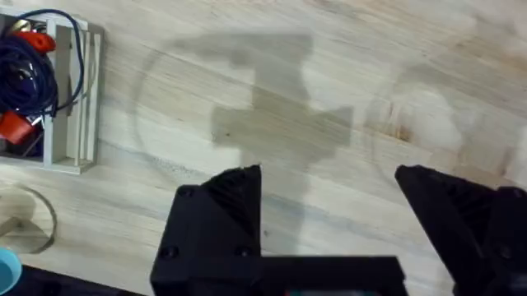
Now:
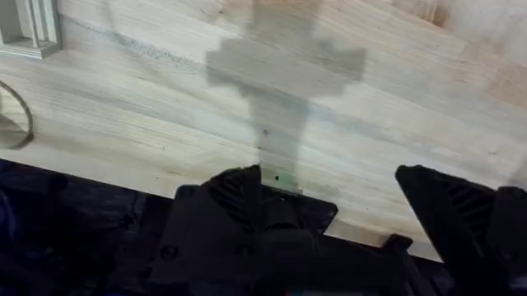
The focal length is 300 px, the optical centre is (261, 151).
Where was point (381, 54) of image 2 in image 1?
[362, 164]
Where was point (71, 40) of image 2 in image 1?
[104, 158]
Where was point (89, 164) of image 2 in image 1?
[99, 267]
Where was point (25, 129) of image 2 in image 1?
[48, 234]
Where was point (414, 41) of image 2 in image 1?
[388, 153]
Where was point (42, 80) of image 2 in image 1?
[73, 190]
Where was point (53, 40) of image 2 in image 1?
[90, 159]
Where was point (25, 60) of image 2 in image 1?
[66, 176]
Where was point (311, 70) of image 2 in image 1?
[304, 177]
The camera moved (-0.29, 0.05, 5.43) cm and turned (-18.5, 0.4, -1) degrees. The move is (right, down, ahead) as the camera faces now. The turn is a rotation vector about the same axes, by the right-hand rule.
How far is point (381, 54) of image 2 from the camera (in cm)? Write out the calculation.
In image 1: (362, 164)
Lens distortion: small
Corrected for the turn = (362, 164) rotated by (18.5, -0.4, 1) degrees = (364, 67)
Parallax in x = 364 - 381 = -17 px
Pixels from centre = 364 - 261 = 103 px
Depth = (focal length * move right - pixels from centre * move ahead) / parallax = (300 * (-0.29) - 103 * 5.43) / (-17) = (-87 - 559.29) / (-17) = -646.29 / (-17) = 38.0 cm
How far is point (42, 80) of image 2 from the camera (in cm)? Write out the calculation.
In image 1: (73, 190)
Lens distortion: small
Corrected for the turn = (73, 190) rotated by (18.5, -0.4, 1) degrees = (68, 89)
Parallax in x = 68 - 42 = 26 px
Pixels from centre = 68 - 261 = -193 px
Depth = (focal length * move right - pixels from centre * move ahead) / parallax = (300 * (-0.29) - (-193) * 5.43) / 26 = (-87 - (-1047.99)) / 26 = 960.99 / 26 = 37.0 cm
